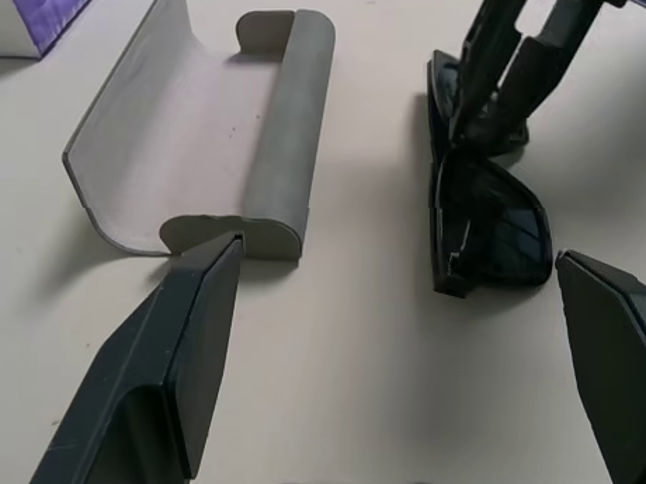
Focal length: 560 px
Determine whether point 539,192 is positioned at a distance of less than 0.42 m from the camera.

yes

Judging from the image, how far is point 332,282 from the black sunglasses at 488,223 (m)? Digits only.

0.067

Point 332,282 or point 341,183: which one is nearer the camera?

point 332,282

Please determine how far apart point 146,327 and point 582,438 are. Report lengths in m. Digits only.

0.151

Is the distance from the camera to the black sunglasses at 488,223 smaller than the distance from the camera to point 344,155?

yes

